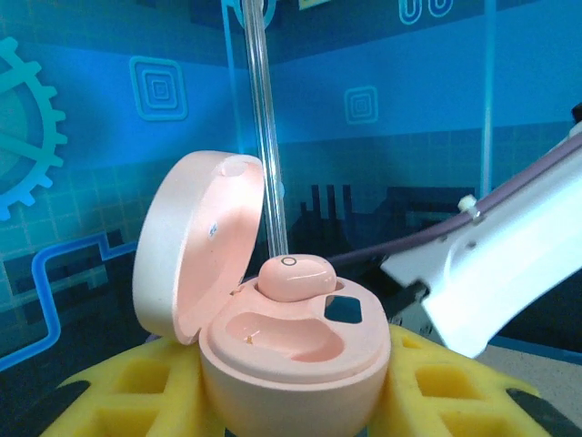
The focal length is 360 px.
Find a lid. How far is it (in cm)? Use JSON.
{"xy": [195, 241], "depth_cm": 7.5}
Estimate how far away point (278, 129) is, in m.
0.896
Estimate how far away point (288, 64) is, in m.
0.834
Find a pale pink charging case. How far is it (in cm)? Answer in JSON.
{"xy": [296, 369], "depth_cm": 5.7}
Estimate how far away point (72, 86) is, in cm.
55.7
